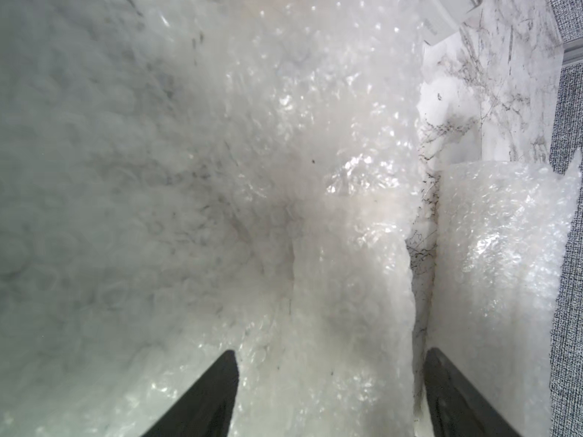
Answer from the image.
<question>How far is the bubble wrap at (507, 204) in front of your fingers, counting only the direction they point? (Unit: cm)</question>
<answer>11.9</answer>
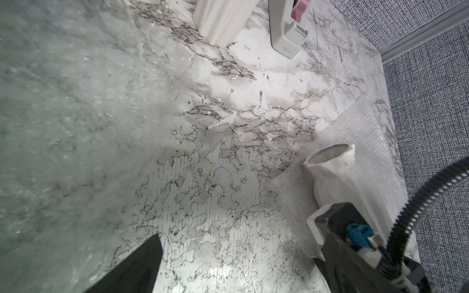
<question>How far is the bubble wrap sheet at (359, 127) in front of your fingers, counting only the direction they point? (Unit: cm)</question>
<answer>30.7</answer>
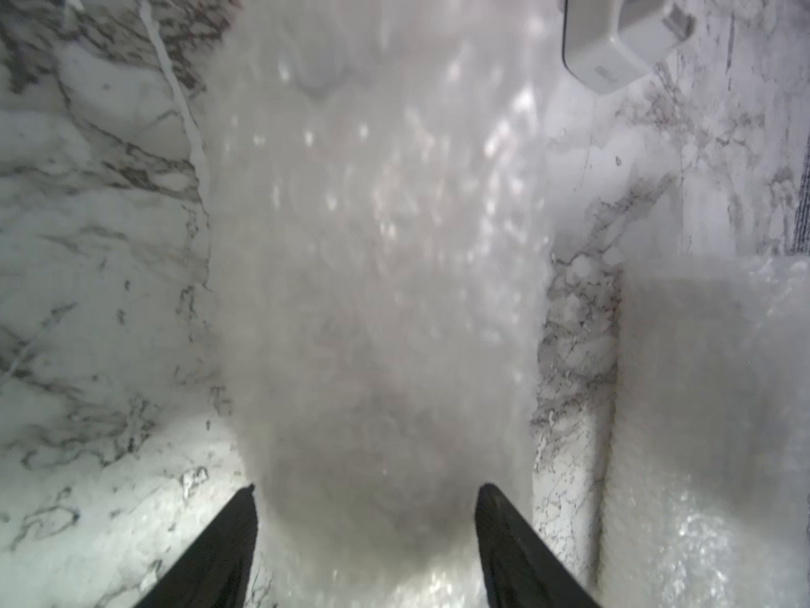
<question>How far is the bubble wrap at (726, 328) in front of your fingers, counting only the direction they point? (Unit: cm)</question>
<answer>10.2</answer>
